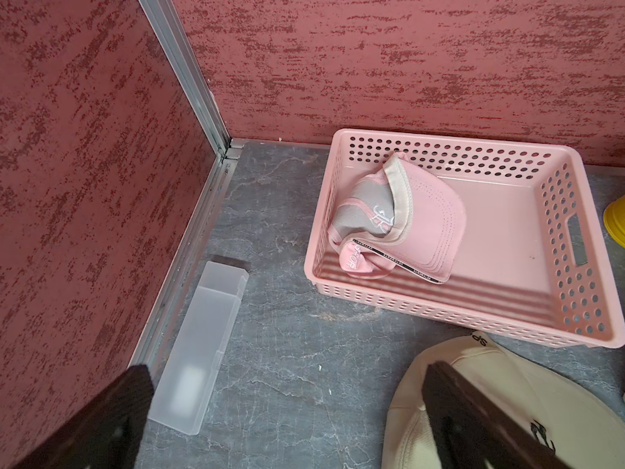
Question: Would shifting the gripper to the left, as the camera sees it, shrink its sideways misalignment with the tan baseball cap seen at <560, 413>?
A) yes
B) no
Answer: B)

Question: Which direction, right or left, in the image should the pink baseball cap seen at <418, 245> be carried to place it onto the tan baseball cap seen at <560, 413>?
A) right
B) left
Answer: A)

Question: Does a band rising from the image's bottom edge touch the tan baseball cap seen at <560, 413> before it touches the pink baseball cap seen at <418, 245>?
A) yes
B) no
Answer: A)

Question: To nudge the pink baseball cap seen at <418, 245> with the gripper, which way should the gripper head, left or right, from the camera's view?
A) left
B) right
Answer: B)

